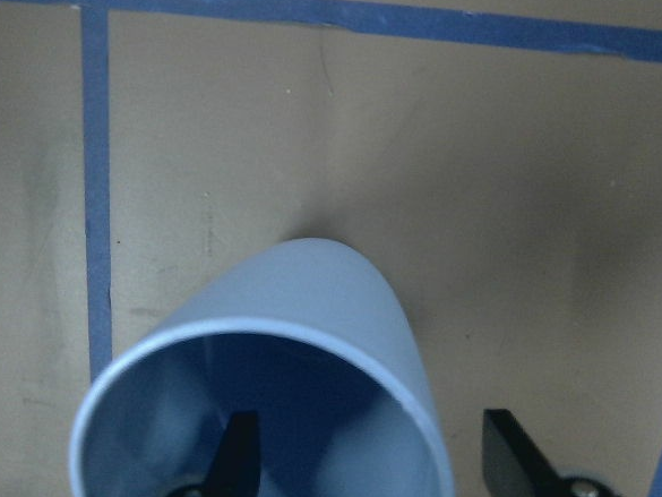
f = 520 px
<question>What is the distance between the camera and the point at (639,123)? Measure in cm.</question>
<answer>17</answer>
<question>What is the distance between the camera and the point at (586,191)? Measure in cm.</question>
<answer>18</answer>
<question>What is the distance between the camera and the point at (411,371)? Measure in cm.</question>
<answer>11</answer>
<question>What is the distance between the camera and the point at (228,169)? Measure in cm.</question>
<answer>19</answer>
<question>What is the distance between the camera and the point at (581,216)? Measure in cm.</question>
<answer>18</answer>
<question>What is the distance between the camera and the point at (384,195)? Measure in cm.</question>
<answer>19</answer>
